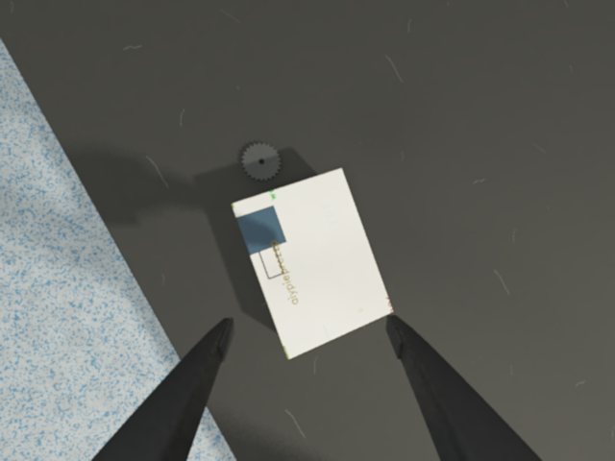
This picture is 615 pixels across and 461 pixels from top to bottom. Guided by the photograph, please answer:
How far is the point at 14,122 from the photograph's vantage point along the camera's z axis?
2.647 feet

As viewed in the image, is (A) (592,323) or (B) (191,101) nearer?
(B) (191,101)

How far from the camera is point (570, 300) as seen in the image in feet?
1.18

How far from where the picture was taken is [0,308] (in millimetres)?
774

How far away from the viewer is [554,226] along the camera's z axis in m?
0.36

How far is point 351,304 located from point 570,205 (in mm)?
367

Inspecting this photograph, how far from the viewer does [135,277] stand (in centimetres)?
26.6

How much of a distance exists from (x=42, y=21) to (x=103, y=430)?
1.04 meters

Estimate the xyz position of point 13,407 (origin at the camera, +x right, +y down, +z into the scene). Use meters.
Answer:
(-0.853, 0.515, 0.766)

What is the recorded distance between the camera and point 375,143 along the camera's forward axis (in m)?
0.32

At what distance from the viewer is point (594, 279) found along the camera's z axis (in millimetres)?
370

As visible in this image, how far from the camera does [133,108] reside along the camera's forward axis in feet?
0.90

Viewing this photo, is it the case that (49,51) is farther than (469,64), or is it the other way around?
(469,64)

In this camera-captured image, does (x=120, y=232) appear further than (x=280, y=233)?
Yes

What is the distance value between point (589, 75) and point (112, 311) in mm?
1216

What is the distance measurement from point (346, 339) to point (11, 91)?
121.5cm

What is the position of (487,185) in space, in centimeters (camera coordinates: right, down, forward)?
(23.7, -5.9, 34.7)

